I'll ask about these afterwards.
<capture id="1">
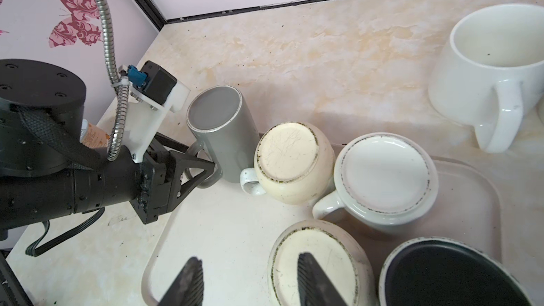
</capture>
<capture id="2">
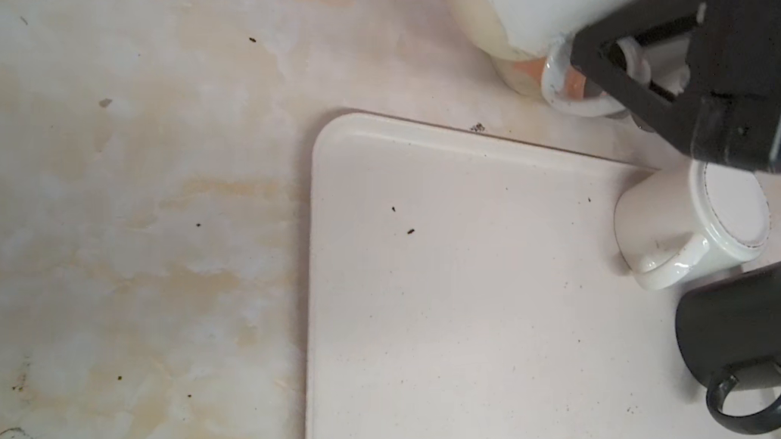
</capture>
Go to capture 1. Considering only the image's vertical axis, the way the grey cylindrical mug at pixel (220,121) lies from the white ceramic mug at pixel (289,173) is up.
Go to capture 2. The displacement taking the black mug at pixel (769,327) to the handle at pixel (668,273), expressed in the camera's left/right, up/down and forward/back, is 7 cm to the left, 3 cm up and 0 cm forward.
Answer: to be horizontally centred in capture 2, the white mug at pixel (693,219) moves left.
